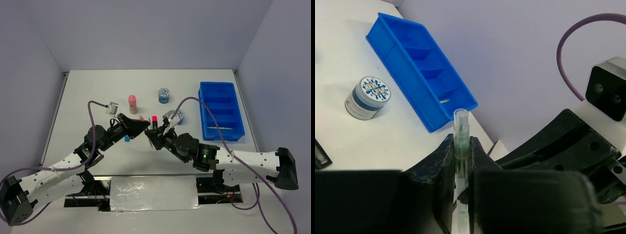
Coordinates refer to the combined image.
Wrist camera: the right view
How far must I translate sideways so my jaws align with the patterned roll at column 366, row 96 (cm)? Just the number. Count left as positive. 18.9
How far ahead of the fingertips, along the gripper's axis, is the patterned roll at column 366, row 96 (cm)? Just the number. 17.3
